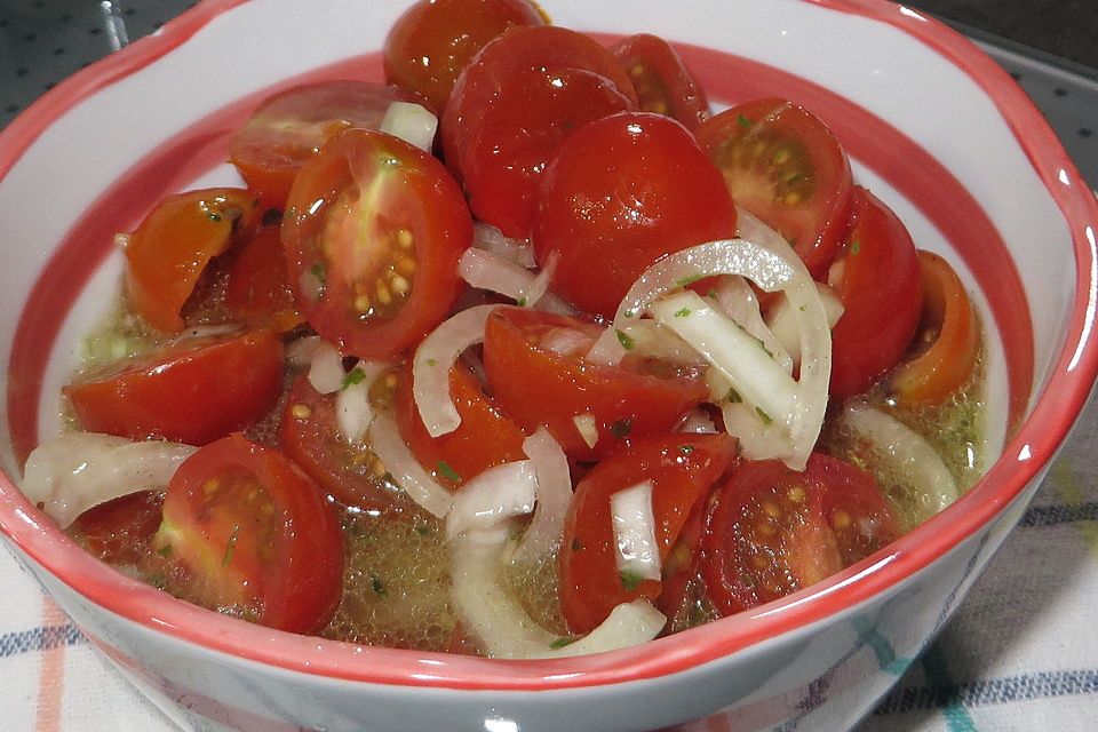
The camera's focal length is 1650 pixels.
For my lab report, what is the width of the white onion slice at 96,471? Round it.
~1cm.
Does the red tomato at 374,244 measure less than 6cm from side to side? Answer yes or no.
Yes.
Checking: how far is the red tomato at 374,244 from the white onion slice at 96,471? Round it.
~5cm.
